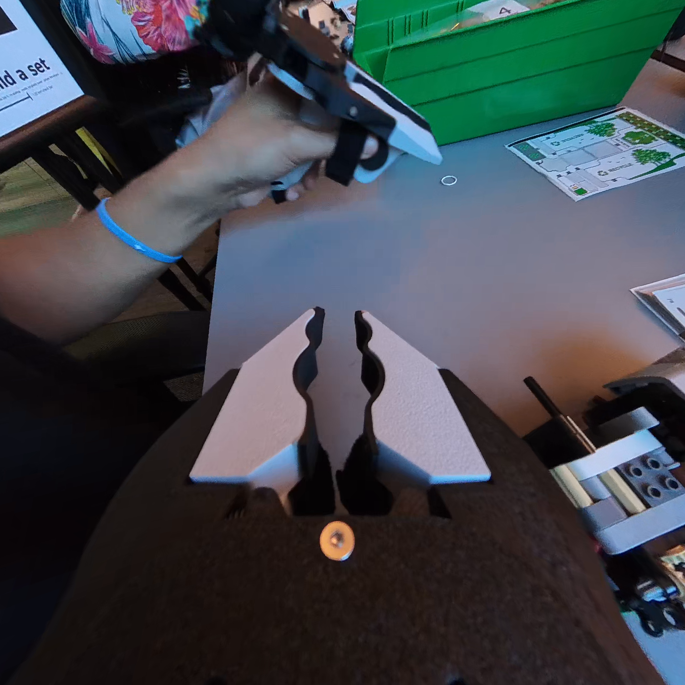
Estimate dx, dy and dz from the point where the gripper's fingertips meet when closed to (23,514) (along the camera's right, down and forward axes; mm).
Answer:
(-175, 110, 6)

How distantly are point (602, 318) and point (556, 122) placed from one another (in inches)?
11.16

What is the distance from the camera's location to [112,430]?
233 millimetres

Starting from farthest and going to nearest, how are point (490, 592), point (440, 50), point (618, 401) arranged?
point (440, 50), point (618, 401), point (490, 592)

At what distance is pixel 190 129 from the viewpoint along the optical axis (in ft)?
2.482

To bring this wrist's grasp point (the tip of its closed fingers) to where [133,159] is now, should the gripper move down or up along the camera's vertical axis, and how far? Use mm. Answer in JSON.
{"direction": "up", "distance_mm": 513}

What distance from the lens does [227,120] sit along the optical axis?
0.216 meters

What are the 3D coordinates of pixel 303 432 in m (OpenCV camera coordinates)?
(-0.010, 0.023, 0.073)

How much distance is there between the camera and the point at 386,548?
49 millimetres

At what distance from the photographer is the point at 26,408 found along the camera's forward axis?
0.608 ft

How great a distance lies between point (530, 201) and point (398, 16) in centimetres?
33.7

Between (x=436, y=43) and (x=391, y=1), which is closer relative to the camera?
(x=436, y=43)

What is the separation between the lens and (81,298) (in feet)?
0.870

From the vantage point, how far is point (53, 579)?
0.157 m

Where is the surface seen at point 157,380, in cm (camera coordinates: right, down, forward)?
(-20.2, 4.1, 31.4)

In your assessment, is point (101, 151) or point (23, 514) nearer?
point (23, 514)

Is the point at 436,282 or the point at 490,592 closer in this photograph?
the point at 490,592

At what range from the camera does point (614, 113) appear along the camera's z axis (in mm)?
325

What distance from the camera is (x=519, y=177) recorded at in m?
0.297

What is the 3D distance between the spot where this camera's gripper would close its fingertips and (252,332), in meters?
0.124

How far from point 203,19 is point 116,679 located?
0.834 metres

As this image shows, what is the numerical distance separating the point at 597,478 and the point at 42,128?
0.635 metres

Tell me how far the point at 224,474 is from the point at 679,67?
64.4cm

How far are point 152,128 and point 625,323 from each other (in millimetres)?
989

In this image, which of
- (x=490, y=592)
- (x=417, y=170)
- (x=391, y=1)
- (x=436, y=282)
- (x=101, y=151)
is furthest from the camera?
(x=101, y=151)

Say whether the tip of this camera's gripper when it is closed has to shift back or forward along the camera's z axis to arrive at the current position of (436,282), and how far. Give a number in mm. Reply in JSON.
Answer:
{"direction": "forward", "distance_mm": 93}

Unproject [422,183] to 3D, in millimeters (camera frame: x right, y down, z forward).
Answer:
(89, -176, 318)
